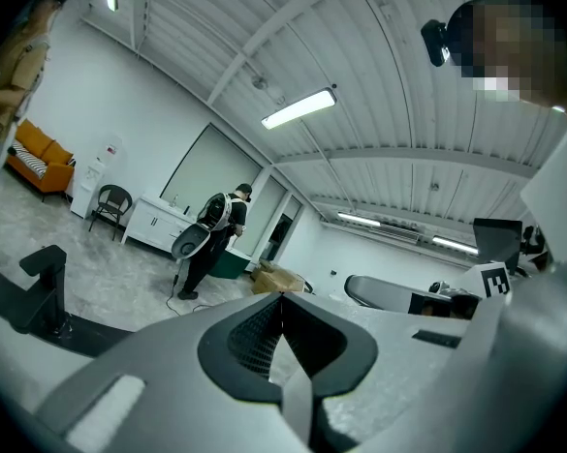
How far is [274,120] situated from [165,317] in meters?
2.607

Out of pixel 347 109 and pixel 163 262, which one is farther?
pixel 163 262

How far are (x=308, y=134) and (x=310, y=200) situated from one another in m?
2.627

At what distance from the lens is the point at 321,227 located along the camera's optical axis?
18.224 feet

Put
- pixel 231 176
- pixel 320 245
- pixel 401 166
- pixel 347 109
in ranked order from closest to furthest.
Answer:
pixel 347 109, pixel 401 166, pixel 231 176, pixel 320 245

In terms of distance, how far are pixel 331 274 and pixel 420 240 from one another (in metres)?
2.959

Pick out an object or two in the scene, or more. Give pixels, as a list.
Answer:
- black faucet [42,289]

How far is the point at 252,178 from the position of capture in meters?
3.402

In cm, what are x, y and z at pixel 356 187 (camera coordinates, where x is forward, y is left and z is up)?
(292.0, -157.0, 84.5)

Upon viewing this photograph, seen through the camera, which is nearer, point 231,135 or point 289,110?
point 289,110

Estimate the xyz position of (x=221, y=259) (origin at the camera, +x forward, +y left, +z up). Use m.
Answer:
(2.575, 1.146, -0.623)

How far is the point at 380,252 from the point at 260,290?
3718mm

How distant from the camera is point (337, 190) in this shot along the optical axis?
3419 millimetres

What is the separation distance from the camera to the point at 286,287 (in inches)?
107.91

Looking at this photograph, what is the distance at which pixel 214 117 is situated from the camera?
2.356 m

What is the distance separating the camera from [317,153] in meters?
2.498

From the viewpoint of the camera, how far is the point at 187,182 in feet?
8.034

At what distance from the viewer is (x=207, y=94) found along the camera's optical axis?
6.234 feet
